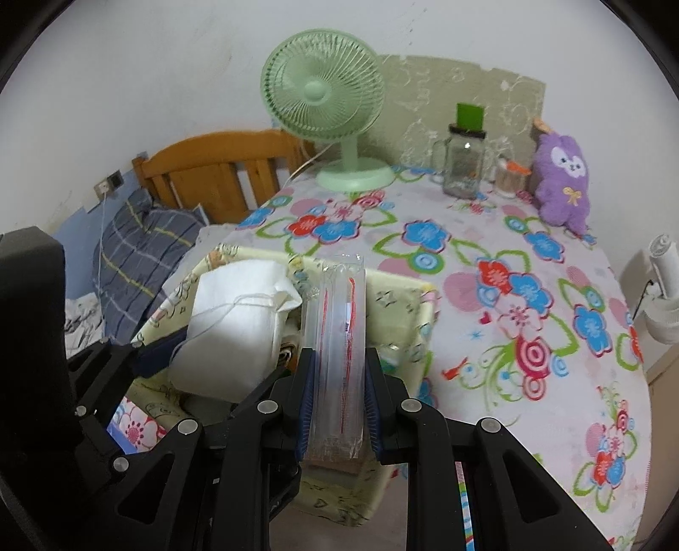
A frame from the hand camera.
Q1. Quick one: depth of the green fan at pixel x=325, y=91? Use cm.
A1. 31.3 centimetres

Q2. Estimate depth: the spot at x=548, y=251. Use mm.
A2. 321 millimetres

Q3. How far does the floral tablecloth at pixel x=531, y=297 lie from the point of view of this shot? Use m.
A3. 0.265 metres

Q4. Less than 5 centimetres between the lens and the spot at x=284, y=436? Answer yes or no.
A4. No

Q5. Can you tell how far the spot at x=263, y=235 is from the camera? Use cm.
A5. 40.8 centimetres

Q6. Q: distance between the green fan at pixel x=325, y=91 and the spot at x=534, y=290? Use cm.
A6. 41.2 centimetres

